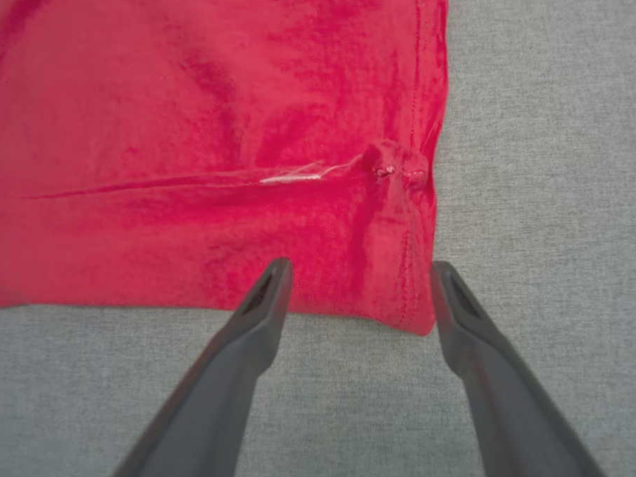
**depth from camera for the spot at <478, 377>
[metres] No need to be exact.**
approx. 0.07 metres

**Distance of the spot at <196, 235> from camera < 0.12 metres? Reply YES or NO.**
NO

